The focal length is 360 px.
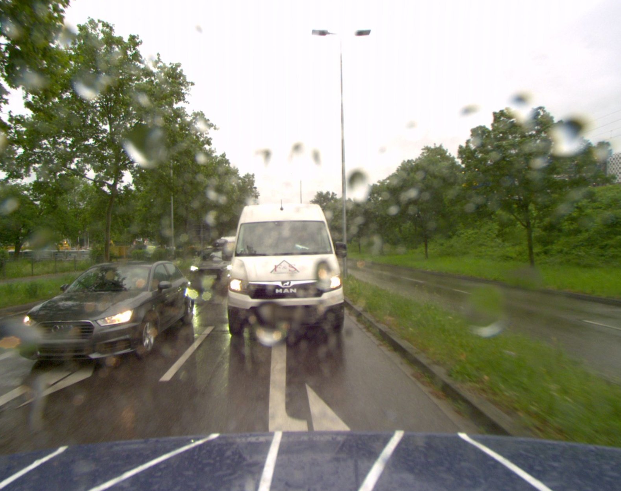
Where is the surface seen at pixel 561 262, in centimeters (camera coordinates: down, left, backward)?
(103, -1459, -2262)

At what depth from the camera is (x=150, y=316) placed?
5336mm

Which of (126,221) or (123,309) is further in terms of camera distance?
(126,221)

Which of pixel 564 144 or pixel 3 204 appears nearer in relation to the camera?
pixel 564 144

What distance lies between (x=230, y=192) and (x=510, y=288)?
23716 millimetres

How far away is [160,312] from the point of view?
572 centimetres

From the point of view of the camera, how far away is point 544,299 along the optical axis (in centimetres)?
1447

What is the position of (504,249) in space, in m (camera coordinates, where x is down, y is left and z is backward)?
(0.34, -15.68, -31.02)

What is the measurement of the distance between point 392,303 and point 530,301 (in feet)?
31.2

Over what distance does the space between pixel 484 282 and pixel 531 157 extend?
21.6 ft

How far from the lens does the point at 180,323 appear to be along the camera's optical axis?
6.85m

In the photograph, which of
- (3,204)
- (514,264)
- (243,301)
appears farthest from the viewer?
(3,204)

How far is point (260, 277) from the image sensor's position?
5.76m

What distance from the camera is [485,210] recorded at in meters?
19.4

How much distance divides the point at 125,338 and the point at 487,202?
62.9 ft

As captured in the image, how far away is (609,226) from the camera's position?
77.2 feet

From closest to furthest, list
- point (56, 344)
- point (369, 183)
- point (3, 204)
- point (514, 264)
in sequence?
point (56, 344) < point (514, 264) < point (3, 204) < point (369, 183)

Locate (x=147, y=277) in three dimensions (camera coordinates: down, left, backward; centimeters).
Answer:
(53, 277, -579)

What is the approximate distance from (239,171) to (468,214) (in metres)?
44.6

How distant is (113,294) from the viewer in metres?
5.57

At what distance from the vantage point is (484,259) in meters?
28.6

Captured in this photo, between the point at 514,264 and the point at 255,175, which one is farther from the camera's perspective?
the point at 255,175

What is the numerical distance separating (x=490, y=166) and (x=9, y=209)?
3871 cm
